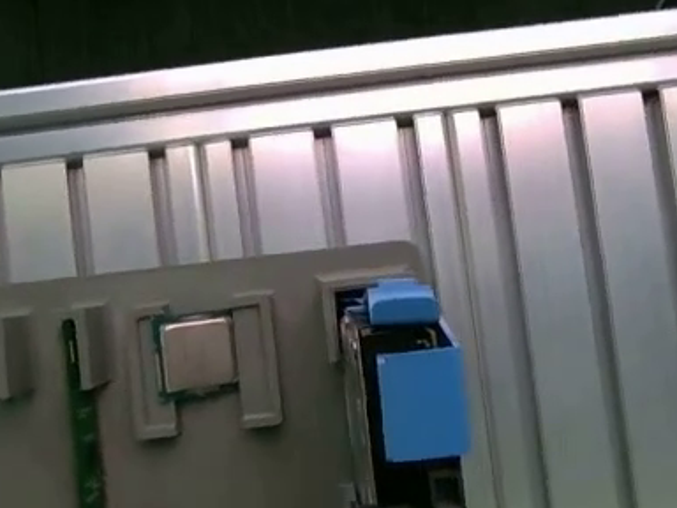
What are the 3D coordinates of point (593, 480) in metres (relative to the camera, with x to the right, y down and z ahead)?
(0.118, 0.105, 0.324)

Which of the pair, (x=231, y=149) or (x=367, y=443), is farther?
(x=231, y=149)

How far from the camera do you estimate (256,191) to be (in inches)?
12.88

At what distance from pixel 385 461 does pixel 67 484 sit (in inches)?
8.10

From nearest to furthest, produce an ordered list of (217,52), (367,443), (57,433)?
(367,443) < (57,433) < (217,52)

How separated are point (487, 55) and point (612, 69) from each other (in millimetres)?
61

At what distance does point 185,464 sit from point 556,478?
17.0 centimetres

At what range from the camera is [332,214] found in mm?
329

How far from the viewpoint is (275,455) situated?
0.317 m

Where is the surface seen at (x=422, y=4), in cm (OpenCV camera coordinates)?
(13.7, -41.0, 113.1)

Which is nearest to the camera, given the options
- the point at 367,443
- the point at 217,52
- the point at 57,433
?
the point at 367,443

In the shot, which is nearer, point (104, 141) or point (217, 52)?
point (104, 141)

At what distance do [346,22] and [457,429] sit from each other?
1.049m

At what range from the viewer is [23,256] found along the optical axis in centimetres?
32.5

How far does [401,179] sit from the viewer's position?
0.328 m

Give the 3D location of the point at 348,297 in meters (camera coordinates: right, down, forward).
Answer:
(0.004, 0.019, 0.311)

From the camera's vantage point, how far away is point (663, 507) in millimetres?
324

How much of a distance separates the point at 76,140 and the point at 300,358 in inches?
5.80

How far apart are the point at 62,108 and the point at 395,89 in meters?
0.158

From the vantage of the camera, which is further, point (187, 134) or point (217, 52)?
point (217, 52)

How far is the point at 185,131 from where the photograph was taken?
1.076 feet

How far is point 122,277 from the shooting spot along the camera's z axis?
31.9 centimetres

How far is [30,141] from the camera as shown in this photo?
0.327 meters
